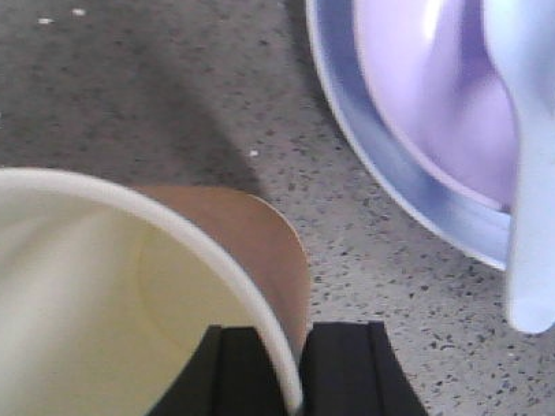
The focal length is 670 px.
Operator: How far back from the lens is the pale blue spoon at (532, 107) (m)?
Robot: around 0.218 m
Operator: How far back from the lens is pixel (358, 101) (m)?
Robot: around 0.244 m
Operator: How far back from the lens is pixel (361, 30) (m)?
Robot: around 0.215 m
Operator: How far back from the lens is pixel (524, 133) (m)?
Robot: around 0.212 m
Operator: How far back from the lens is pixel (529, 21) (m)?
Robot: around 0.254 m
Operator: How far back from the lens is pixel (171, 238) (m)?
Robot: around 0.189 m
